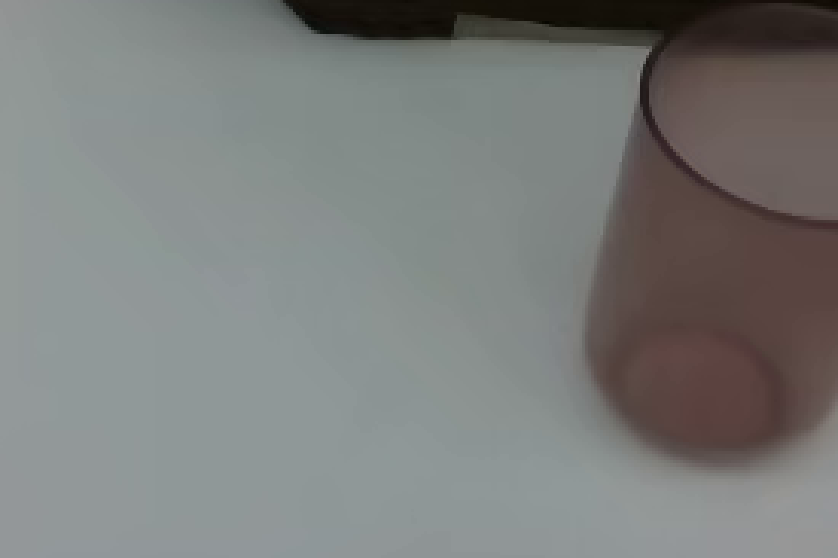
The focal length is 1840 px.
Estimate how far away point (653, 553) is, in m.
0.43
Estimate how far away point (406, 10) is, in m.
0.53
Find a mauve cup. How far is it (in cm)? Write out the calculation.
Position in the image: (793, 160)
Endpoints: (726, 450), (828, 13)
Apparent size = √((828 − 726)² + (450 − 13)²) = 449 px
True size ≈ 10.2 cm
Depth = focal length × true size ÷ apparent size = 1840 × 10.2 ÷ 449 = 41.8 cm
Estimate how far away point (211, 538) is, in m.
0.42
